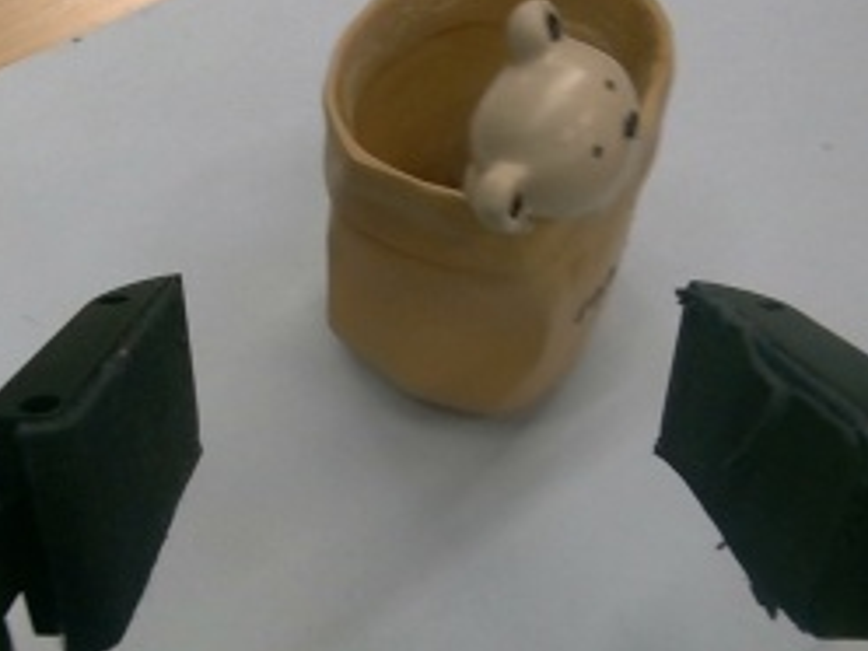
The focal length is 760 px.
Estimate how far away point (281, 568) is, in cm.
18.5
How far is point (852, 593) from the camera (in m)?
0.083
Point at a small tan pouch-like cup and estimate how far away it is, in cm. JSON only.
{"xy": [467, 302], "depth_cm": 16.1}
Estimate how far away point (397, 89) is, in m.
0.175
